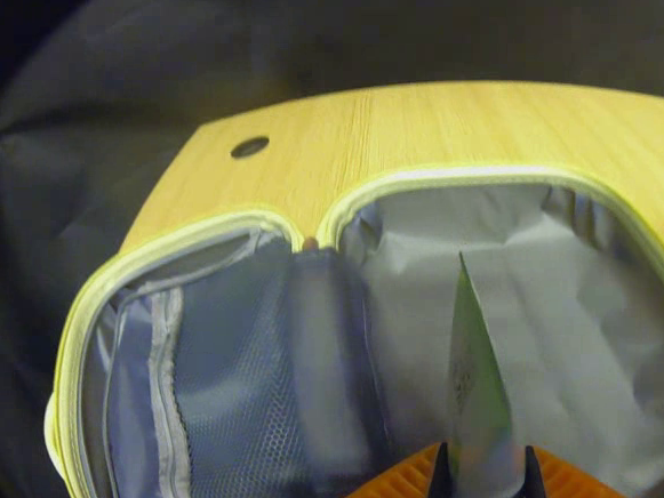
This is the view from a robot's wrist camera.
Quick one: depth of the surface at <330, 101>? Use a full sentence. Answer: Measured from the camera, the surface at <330, 101> is 0.527 metres away.
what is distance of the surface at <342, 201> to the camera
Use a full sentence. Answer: From the lens, the surface at <342, 201> is about 0.249 metres away.
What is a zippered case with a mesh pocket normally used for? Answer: It is normally used for storing and carrying belongings.
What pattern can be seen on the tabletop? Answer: The tabletop has a light wood-grain pattern.
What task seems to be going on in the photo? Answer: Possibly packing or unpacking an open case
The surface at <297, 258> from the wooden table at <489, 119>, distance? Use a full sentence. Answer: Between the surface at <297, 258> and the wooden table at <489, 119>, the distance is 0.360 metres.
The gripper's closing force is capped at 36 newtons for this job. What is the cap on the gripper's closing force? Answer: The gripper's closing force is capped at 36 newtons.
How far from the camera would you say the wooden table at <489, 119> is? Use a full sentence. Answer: By my estimate, the wooden table at <489, 119> is 0.427 metres from the camera.
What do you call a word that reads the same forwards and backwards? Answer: A palindrome
